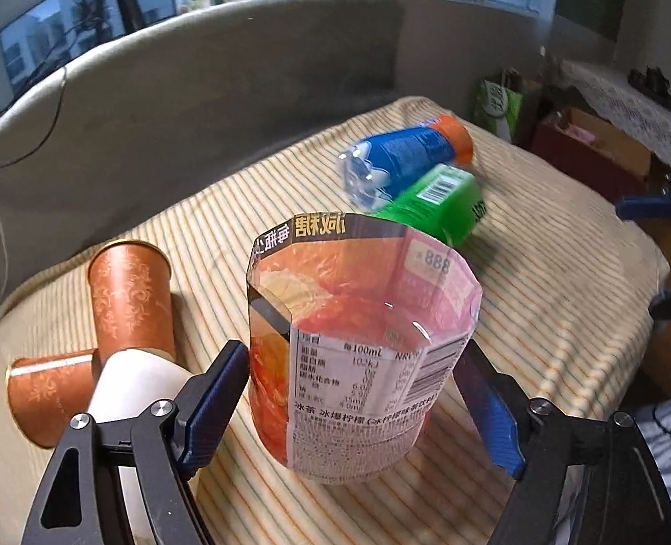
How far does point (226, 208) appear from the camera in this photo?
300 millimetres

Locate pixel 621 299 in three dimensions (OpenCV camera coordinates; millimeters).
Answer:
(251, 28, 191)

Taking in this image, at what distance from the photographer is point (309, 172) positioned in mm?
326

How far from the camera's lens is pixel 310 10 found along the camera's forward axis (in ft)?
0.99

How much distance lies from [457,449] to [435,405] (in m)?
0.03

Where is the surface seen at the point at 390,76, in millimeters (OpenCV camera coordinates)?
(90, -329, 451)

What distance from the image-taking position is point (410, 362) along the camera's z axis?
0.240 ft

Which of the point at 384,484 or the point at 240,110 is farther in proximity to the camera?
the point at 240,110

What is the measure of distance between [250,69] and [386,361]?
15.12 inches

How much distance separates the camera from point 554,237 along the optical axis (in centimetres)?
24.6

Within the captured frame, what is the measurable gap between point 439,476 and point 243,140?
1.347 feet

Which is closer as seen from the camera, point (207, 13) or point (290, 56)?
point (207, 13)

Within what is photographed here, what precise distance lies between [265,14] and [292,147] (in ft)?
0.59

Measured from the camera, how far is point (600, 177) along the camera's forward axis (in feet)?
1.60

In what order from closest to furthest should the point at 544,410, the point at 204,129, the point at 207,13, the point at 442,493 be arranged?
the point at 544,410 → the point at 442,493 → the point at 207,13 → the point at 204,129

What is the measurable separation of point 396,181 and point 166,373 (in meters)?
0.21

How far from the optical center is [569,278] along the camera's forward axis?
216 mm

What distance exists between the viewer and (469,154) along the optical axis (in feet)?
0.88

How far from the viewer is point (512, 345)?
0.19m

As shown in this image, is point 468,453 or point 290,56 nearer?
point 468,453

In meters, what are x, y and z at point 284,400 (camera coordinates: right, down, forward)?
(-0.015, 0.036, 0.083)

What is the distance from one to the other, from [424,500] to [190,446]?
0.14m

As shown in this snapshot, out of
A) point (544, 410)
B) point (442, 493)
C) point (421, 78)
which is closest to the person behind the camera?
point (544, 410)
